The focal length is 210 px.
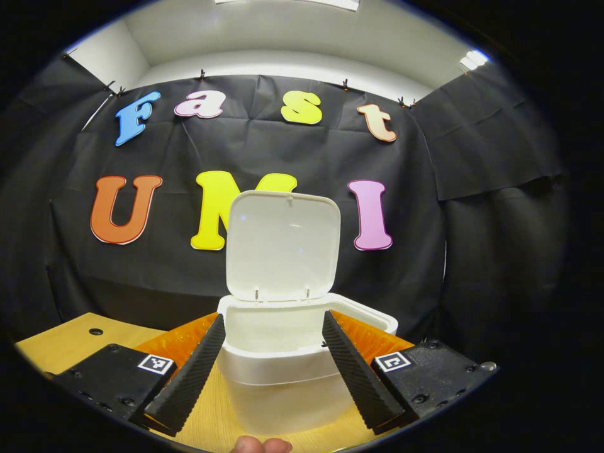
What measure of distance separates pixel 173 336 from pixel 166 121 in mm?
892

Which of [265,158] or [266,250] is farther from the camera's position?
[265,158]

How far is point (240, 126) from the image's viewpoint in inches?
27.06

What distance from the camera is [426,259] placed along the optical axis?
707mm

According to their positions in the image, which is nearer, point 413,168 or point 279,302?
point 279,302

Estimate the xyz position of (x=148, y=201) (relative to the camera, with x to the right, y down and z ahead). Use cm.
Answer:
(-50.6, -9.9, 52.1)

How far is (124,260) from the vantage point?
17.40 inches

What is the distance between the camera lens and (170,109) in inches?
23.11

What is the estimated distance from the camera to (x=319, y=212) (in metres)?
0.333

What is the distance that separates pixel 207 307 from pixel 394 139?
3.532 ft

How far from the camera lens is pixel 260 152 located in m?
0.691

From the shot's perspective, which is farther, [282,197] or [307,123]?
[307,123]

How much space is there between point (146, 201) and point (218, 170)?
0.282 m

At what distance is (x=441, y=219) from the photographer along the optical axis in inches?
28.70

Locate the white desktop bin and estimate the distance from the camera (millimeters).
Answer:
(279, 370), 124 millimeters

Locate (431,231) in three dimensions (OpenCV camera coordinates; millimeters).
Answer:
(557, 22, 728)

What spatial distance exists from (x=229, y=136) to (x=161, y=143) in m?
0.275

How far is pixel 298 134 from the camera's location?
2.458 ft
